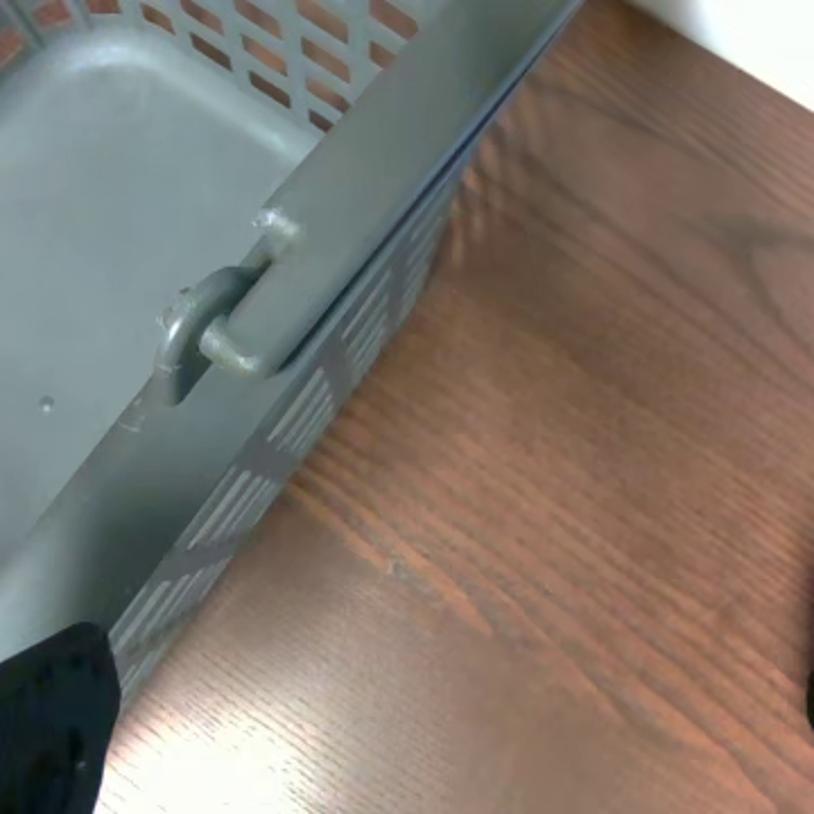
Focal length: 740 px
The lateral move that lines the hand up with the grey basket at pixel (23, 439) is 21.4cm to the left.
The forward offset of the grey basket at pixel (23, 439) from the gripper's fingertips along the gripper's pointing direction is 24.3cm.
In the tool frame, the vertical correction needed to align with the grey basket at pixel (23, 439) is 9.9cm down.
